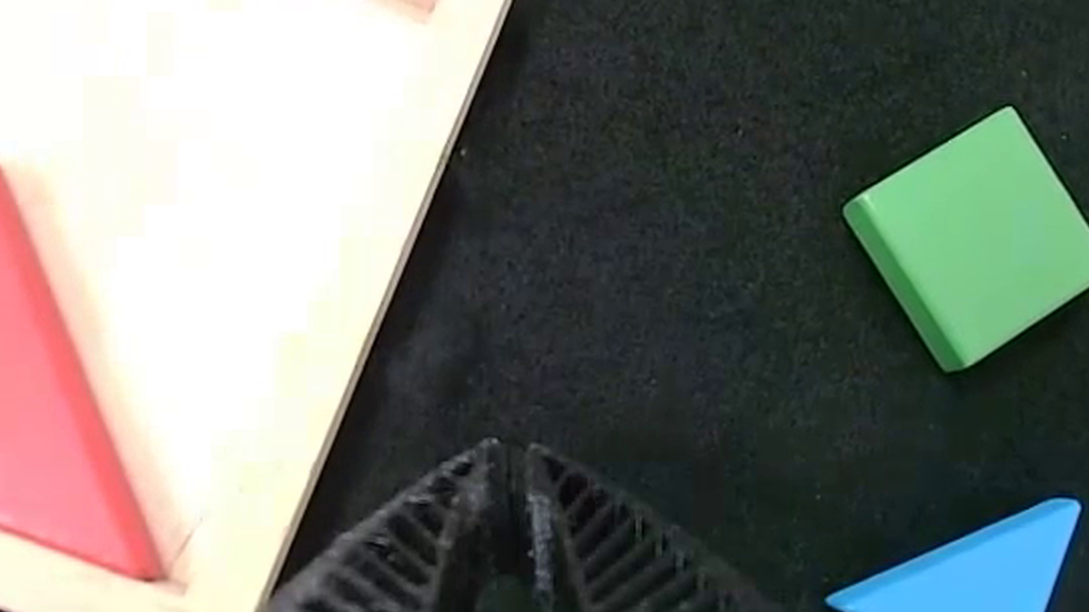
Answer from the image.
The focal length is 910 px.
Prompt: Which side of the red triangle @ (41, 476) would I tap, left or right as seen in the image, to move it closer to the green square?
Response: Left

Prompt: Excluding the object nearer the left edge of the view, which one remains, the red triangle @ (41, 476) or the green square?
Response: The green square

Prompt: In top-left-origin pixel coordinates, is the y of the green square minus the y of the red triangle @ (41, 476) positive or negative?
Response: Negative

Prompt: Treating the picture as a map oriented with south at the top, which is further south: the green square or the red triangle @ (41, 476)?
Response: The green square

